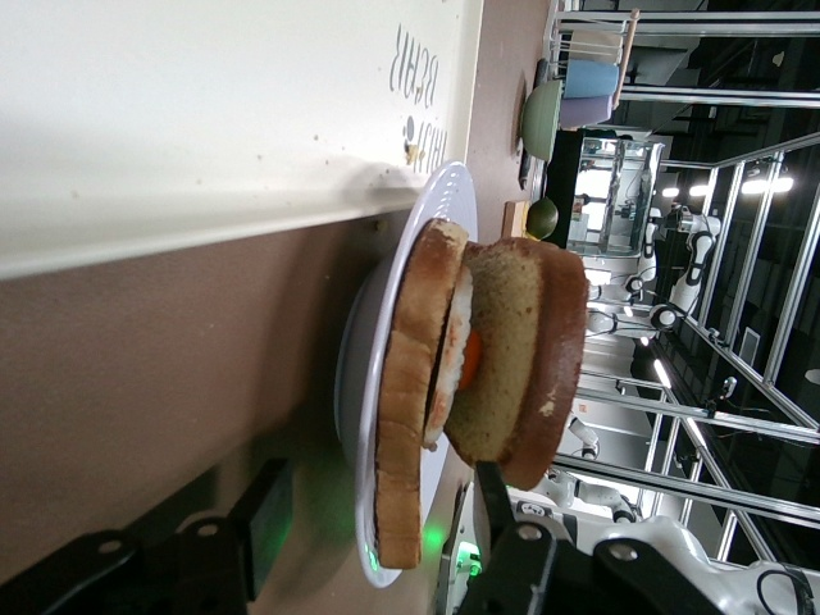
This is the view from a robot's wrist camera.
- Where's the egg slice at (x=451, y=361) relative to the claw, left or right? Use a full sentence.
- With respect to the fingers, the egg slice at (x=451, y=361) is located on the right.
- How far forward is the egg slice at (x=451, y=361), measured from the fingertips along where the gripper points? Use a full sentence.
- The axial distance from the jaws to the egg slice at (x=451, y=361) is 4.2 centimeters.
